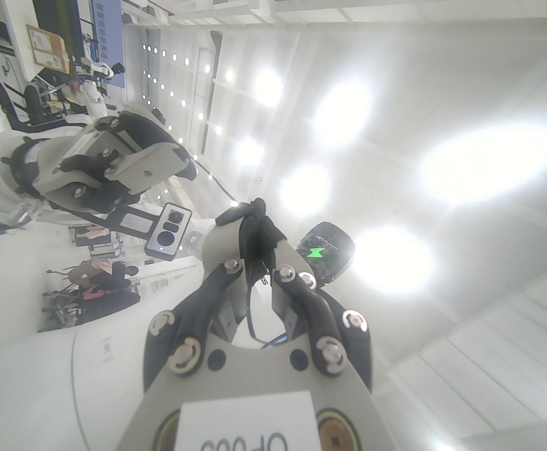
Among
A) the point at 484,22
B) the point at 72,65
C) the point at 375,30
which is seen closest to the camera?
the point at 72,65

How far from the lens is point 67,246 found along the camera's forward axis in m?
3.563

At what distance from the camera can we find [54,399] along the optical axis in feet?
0.818

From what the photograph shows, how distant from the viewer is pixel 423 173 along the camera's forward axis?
10.562 ft

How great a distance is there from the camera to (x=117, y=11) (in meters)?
4.126

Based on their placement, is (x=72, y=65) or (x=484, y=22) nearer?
(x=72, y=65)

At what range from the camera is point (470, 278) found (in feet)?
10.492

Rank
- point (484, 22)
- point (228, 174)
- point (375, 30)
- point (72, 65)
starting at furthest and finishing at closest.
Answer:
point (228, 174)
point (375, 30)
point (484, 22)
point (72, 65)

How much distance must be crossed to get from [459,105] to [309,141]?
2.270 m

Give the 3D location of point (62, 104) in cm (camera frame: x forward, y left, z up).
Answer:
(241.0, 253.7, 151.0)

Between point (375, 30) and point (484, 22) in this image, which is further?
point (375, 30)

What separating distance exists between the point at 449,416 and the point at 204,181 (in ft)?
23.411

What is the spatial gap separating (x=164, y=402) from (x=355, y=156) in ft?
13.715

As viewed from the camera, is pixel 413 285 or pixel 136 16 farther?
pixel 136 16

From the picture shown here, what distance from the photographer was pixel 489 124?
2.736 meters

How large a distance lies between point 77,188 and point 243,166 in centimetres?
473.8

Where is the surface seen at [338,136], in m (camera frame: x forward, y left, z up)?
(3.671, -1.448, 1.698)

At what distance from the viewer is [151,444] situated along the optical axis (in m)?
0.047

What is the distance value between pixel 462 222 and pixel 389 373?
10.815 ft

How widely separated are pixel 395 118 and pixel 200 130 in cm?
469.7

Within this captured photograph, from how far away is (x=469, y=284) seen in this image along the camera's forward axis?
3.224m

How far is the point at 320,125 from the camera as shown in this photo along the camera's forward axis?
3.776 meters

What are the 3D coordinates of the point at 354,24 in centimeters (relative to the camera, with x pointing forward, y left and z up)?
(338.3, -163.0, 355.3)
